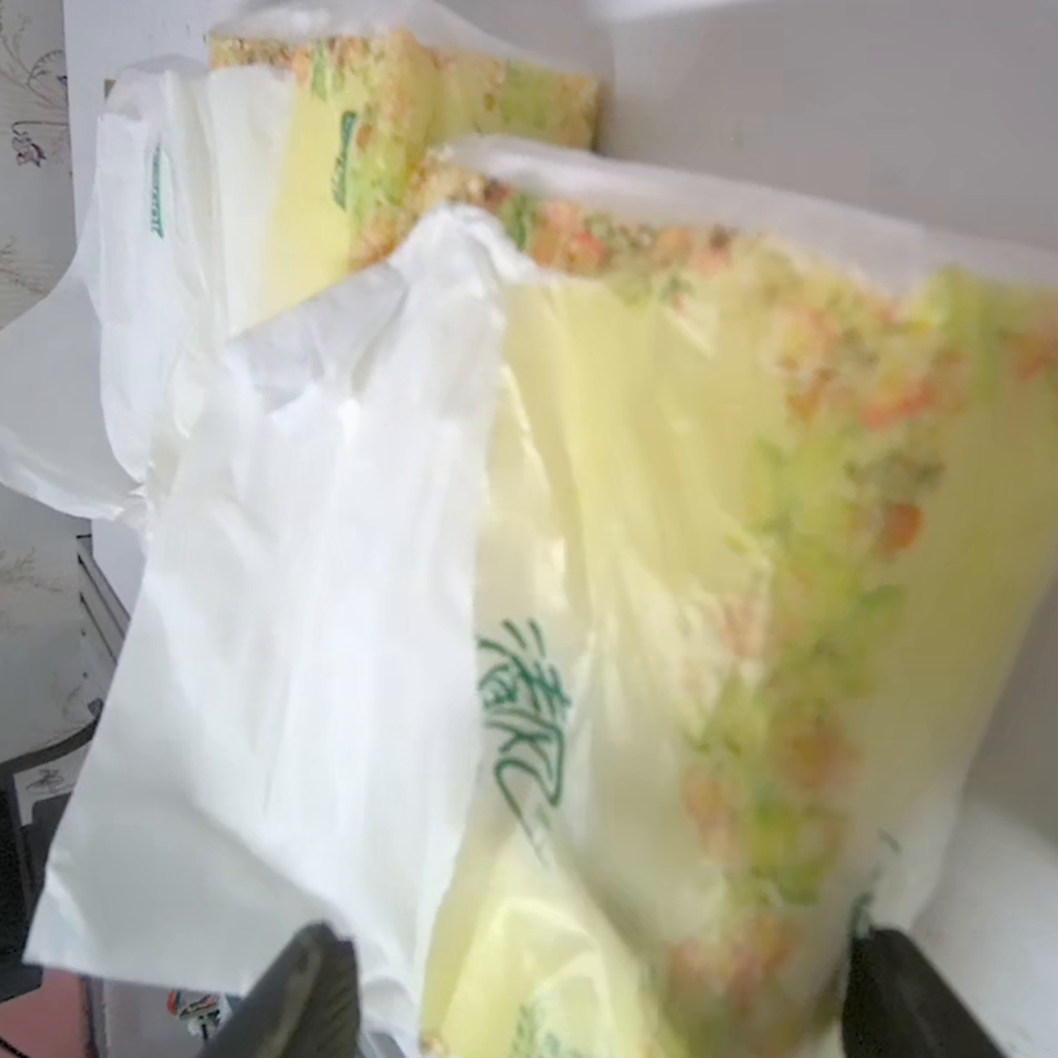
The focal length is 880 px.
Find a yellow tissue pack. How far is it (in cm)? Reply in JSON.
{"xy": [385, 93], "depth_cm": 13.7}
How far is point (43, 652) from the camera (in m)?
0.687
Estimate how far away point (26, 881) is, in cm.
38.3
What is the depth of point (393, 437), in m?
0.114
